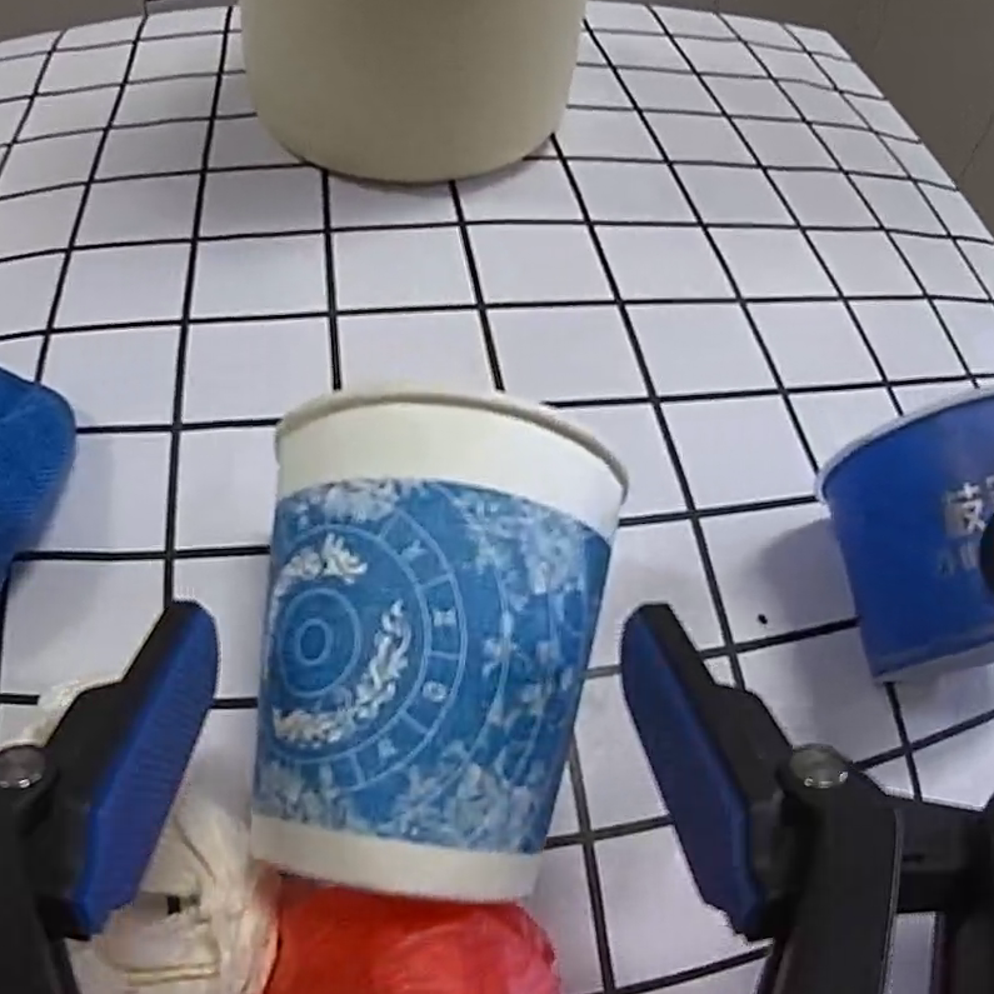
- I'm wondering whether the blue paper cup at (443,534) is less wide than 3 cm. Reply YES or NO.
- NO
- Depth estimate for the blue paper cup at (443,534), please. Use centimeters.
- around 12.2 cm
